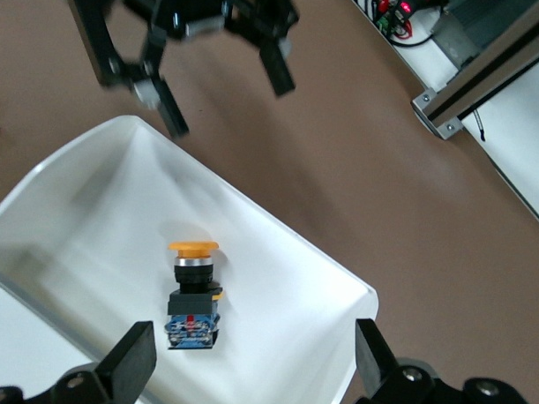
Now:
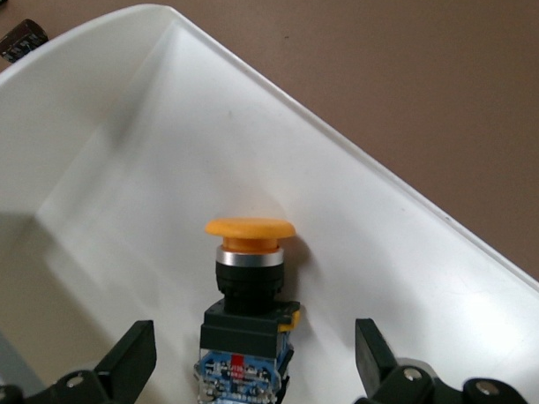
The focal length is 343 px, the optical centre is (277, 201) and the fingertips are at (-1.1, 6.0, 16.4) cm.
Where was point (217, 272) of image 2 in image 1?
[175, 271]
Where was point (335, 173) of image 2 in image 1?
[239, 213]
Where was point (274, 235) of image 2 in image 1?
[209, 247]
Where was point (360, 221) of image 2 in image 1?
[254, 239]
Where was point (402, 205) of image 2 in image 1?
[277, 230]
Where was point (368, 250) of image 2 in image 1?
[259, 254]
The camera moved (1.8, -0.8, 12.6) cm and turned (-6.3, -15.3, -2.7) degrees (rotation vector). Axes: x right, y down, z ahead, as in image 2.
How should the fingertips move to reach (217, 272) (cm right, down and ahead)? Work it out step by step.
In image 1: (175, 271)
Lens distortion: small
Without the rotation = (175, 271) rotated by (6.3, 15.3, 2.7) degrees = (268, 228)
Parallax in x = 268 − 217 = 51 px
Pixels from centre = 268 − 277 = -9 px
Depth = (focal length × move right − pixels from centre × move ahead) ÷ parallax = (343 × 1.8 − (-9) × 12.6) ÷ 51 = (617.4 − (-113.4)) ÷ 51 = 730.8 ÷ 51 = 14.3 cm
Right of the camera = (x − centre x) × depth ÷ focal length = (217 − 277) × 14.3 ÷ 343 = -2.5 cm
Down from the camera = (y − centre y) × depth ÷ focal length = (272 − 201) × 14.3 ÷ 343 = 3.0 cm
From the fingertips = (right, down, depth) − fingertips = (-2.5, 3.0, 14.3) − (-1.1, 6.0, 16.4) = (-1.4, -3.0, -2.1) cm
If I closed now, would that point be between the fingertips? no
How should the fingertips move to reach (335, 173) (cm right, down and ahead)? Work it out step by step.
In image 1: (239, 213)
Lens distortion: small
Without the rotation = (239, 213) rotated by (6.3, 15.3, 2.7) degrees = (332, 175)
Parallax in x = 332 − 335 = -3 px, too small to triangulate
Depth by eye ≈ 15.7 cm
Right of the camera = (x − centre x) × depth ÷ focal length = (335 − 277) × 15.7 ÷ 343 = 2.7 cm
Down from the camera = (y − centre y) × depth ÷ focal length = (173 − 201) × 15.7 ÷ 343 = -1.3 cm
From the fingertips = (right, down, depth) − fingertips = (2.7, -1.3, 15.7) − (-1.1, 6.0, 16.4) = (3.8, -7.3, -0.7) cm
If I closed now, would that point be between the fingertips? no
